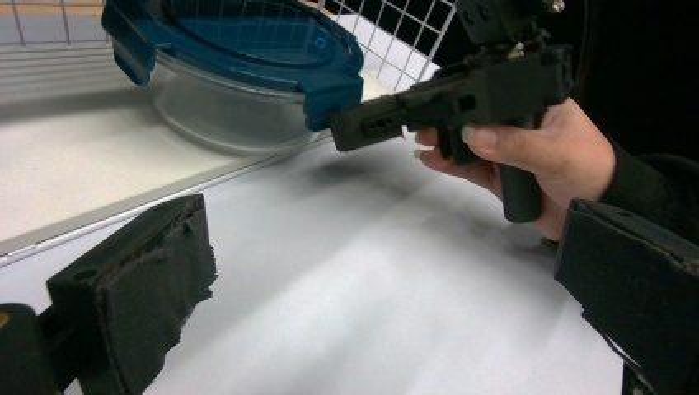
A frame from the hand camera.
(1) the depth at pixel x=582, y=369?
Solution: 22.5 centimetres.
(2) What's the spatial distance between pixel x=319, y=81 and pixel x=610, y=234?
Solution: 17.7 centimetres.
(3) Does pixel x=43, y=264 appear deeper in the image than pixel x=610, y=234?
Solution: Yes.
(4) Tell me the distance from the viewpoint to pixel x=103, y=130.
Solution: 21.2 centimetres.
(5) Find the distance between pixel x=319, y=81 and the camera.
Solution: 21.6 centimetres.
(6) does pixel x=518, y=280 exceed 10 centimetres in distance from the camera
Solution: Yes.
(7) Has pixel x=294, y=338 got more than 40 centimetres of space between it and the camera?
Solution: No.
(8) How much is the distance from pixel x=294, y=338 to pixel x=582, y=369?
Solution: 18.6 centimetres.
